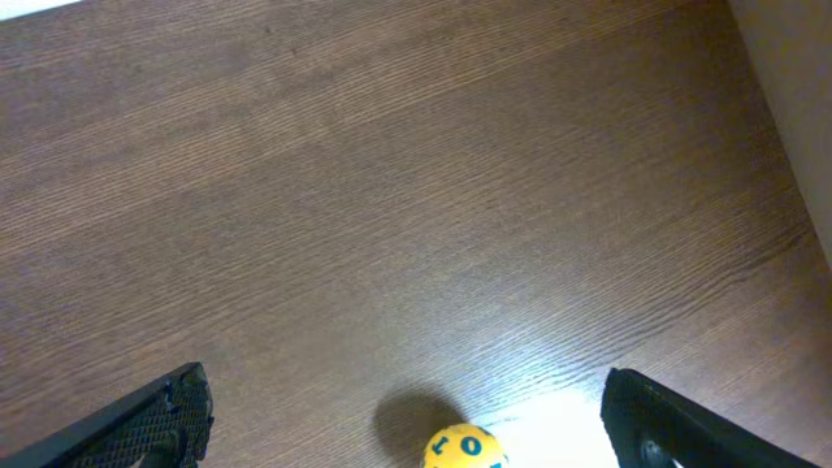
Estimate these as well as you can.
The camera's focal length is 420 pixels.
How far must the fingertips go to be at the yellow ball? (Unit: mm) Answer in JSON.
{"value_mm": 223}
